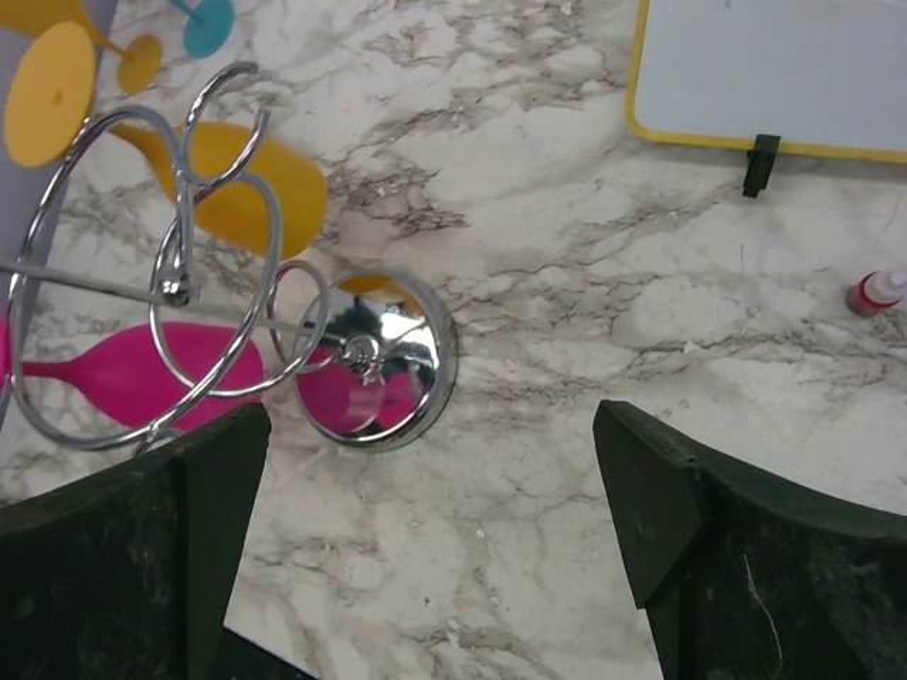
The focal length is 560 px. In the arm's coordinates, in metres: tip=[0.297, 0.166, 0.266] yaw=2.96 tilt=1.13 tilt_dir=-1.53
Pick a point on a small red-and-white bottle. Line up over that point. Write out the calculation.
Small red-and-white bottle: at (876, 291)
Where the gripper would land: (599, 437)
Offset right in the picture ≈ 0.154 m
Offset up in the picture ≈ 0.069 m
Picture right, in the arm's axes = (cos(yaw), sin(yaw)) = (cos(2.96), sin(2.96)) = (-0.984, 0.181)
Picture up, in the arm's axes = (-sin(yaw), cos(yaw)) = (-0.181, -0.984)
Move = offset right × picture right + offset up × picture up = 0.154 × (-0.984, 0.181) + 0.069 × (-0.181, -0.984) = (-0.164, -0.040) m
New position = tip + move = (0.297, 0.166) + (-0.164, -0.040) = (0.133, 0.126) m
Distance to move = √((-0.164)² + (-0.040)²) = 0.169 m
Lined up to begin with (within 0.02 m)? 0.169 ≥ 0.02, so no
